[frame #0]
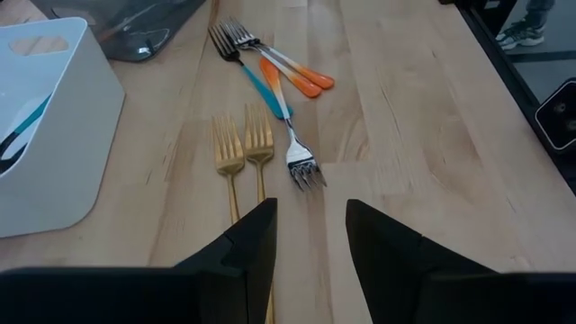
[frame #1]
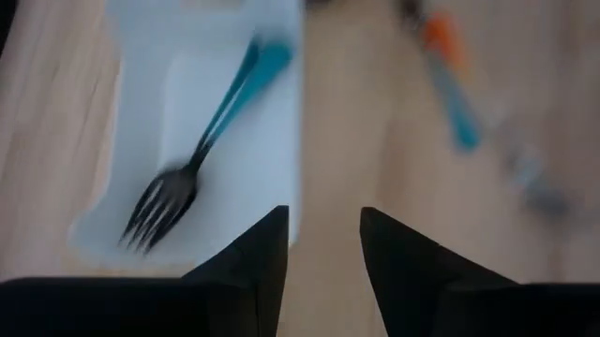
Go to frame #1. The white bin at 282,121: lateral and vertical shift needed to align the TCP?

left: 2.7 centimetres; up: 0.8 centimetres

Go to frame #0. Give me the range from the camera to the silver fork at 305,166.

26.0 centimetres

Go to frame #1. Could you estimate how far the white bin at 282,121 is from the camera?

25.3 centimetres

